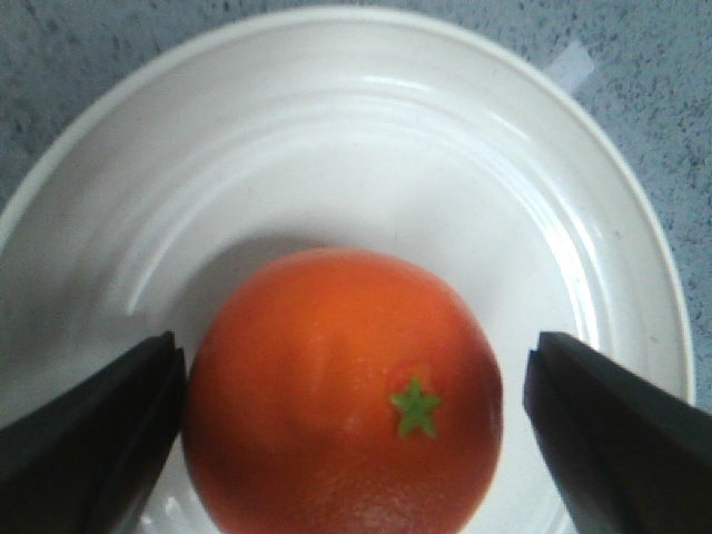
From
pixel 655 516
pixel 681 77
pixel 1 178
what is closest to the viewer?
pixel 655 516

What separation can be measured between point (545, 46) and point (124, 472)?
0.19m

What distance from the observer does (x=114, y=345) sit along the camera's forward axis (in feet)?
0.44

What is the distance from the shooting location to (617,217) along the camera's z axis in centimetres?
17.5

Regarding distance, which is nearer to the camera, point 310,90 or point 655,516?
point 655,516

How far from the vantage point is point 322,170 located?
0.518ft

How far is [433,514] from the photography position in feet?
0.33

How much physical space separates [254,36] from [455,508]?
0.11 meters

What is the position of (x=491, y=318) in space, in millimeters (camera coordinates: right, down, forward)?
(44, 25, 178)

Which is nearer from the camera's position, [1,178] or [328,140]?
[1,178]

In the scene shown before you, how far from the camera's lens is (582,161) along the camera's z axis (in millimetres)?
172

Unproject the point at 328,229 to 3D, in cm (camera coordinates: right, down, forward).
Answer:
(-0.8, -0.4, 16.0)

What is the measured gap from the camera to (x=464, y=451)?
0.10m

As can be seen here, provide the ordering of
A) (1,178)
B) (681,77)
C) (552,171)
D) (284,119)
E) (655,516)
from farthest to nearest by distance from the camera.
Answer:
(681,77) > (552,171) > (284,119) > (1,178) > (655,516)

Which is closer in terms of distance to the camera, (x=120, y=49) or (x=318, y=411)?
(x=318, y=411)

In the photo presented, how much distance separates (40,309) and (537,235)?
0.15 metres

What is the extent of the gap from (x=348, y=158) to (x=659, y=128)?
0.14m

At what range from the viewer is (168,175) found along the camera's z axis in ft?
0.46

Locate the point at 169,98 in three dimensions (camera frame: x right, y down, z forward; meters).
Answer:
(-0.044, -0.034, 0.129)

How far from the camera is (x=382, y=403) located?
0.322ft

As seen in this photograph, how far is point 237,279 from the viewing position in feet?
0.49
